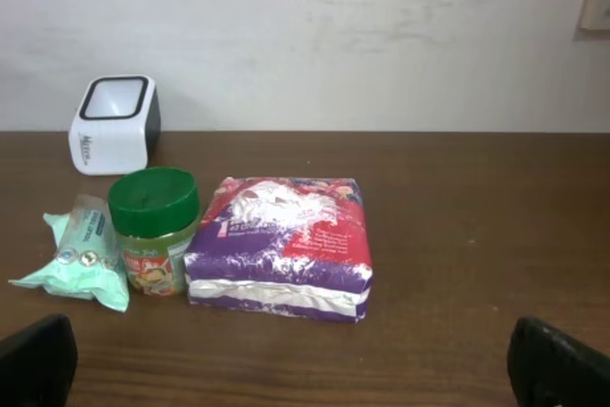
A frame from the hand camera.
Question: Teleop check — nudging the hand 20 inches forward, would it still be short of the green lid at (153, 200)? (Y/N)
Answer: N

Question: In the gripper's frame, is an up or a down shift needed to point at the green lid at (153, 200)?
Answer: Down

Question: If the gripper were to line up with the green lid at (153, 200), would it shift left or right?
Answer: Left

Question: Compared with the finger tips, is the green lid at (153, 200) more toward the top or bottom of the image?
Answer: Top

